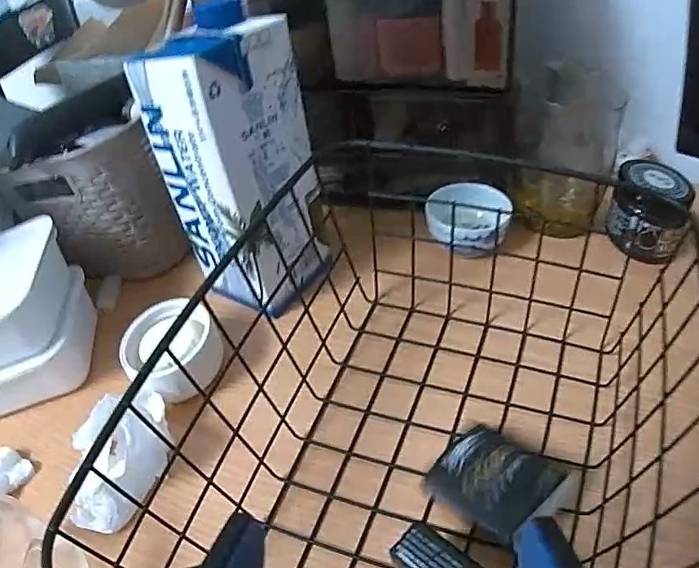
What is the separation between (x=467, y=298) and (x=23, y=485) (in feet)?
1.17

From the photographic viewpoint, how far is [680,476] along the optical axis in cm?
22.9

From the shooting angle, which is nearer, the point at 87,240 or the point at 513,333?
the point at 513,333

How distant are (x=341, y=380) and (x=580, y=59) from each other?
38.0 centimetres

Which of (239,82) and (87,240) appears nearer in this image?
(239,82)

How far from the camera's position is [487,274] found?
368 millimetres

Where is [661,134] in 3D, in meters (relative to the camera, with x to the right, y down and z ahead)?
(0.313, -0.173, 0.434)

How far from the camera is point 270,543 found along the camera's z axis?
242 mm

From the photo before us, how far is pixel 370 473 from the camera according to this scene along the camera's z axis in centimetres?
26.6

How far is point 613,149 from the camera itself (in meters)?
0.34

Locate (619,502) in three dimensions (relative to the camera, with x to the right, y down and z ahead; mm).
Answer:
(149, 114, 226)

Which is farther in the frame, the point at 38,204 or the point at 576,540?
the point at 38,204

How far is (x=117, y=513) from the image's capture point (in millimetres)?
253

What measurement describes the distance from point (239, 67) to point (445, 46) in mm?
154

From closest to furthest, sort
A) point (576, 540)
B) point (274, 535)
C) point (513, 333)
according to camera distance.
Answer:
1. point (576, 540)
2. point (274, 535)
3. point (513, 333)

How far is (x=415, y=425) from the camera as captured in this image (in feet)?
0.93

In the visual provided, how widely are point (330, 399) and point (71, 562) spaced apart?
0.19 m

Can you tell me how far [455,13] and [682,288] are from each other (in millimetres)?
269

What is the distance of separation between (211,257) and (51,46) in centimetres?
32.4

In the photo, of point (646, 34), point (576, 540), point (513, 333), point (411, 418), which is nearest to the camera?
point (576, 540)

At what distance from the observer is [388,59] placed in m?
0.35

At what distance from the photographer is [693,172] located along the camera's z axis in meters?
0.44

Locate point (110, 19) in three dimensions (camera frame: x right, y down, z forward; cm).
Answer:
(-24.1, -28.1, 41.8)
